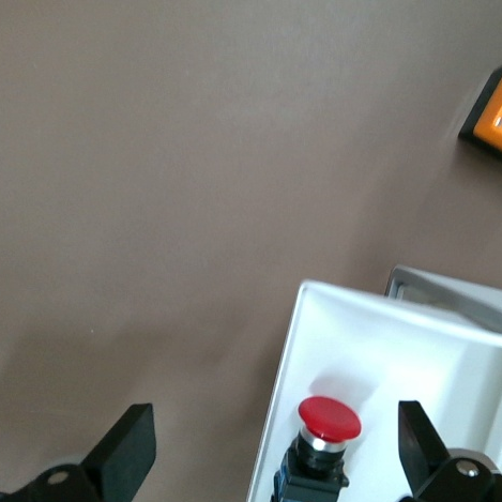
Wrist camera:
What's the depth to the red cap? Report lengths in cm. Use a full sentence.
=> As far as I can tell, the red cap is 23.7 cm from the camera.
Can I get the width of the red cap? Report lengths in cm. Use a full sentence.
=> The width across the red cap works out to 3.7 cm.
